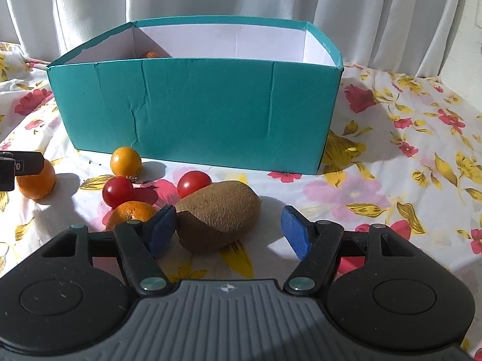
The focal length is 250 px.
Q1. What does the kiwi measure across, in millimetres?
A1. About 45 mm.

Q2. How long is the kiwi please, in millimetres?
A2. Roughly 63 mm at its longest.

Q3. distance from camera to the teal box, in millimetres?
A3. That's 210 mm.

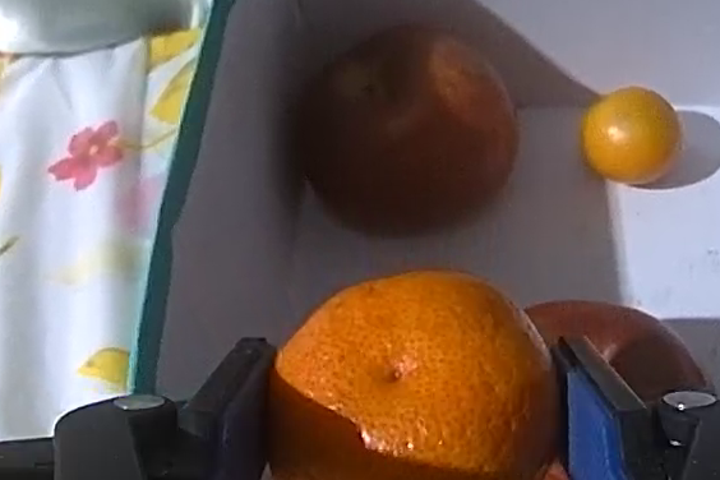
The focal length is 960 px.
Q4. What does the small yellow-orange fruit at (632, 132) measure across, in millimetres?
A4. About 34 mm.

Q5. distance from camera to the orange mandarin, in millimetres?
A5. That's 120 mm.

